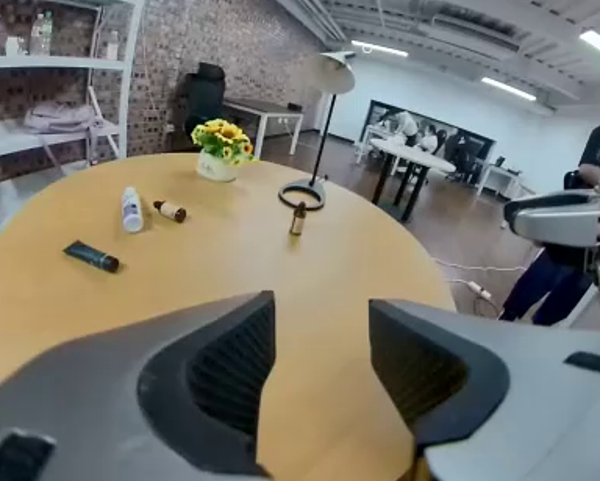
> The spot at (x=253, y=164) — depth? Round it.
0.9 m
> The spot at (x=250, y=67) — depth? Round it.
2.8 m
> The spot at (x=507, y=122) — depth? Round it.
3.9 m
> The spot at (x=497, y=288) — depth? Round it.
1.9 m
